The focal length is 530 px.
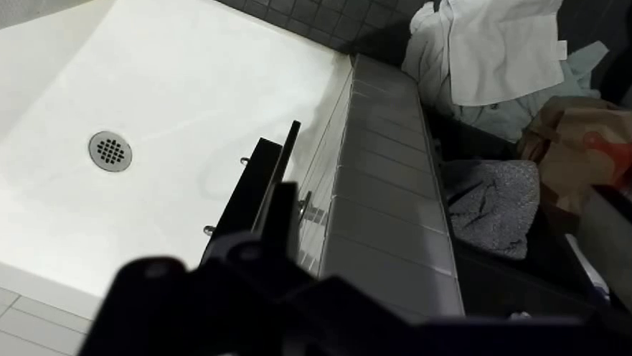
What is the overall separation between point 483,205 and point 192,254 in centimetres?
92.8

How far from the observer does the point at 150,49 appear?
48.56 inches

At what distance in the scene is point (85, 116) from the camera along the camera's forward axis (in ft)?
4.380

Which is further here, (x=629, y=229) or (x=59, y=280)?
(x=59, y=280)

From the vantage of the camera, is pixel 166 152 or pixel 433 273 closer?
pixel 433 273

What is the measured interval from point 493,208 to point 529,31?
0.499 metres

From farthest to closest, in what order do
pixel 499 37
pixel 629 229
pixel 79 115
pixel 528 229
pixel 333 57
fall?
pixel 79 115
pixel 333 57
pixel 499 37
pixel 528 229
pixel 629 229

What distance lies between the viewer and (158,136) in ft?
4.388

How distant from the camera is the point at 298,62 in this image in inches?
47.52

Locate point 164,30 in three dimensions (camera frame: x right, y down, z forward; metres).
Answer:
(-0.346, -0.338, 1.208)

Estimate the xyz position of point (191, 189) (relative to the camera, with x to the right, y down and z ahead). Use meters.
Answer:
(-0.325, 0.028, 1.399)

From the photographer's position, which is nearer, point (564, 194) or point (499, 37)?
point (564, 194)

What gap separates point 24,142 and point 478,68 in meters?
1.140

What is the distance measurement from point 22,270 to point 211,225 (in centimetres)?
60.0

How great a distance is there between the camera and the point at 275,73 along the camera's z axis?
1.226 meters

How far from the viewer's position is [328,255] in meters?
0.486

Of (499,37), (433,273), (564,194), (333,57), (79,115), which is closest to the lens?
(433,273)

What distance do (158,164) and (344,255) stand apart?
0.983m

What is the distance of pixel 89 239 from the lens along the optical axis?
1508 millimetres

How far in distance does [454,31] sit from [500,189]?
43.3 centimetres

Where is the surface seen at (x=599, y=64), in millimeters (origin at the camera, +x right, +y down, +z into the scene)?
(641, -255, 1146)

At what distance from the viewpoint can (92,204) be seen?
145.4cm

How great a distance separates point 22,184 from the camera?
145.0 cm
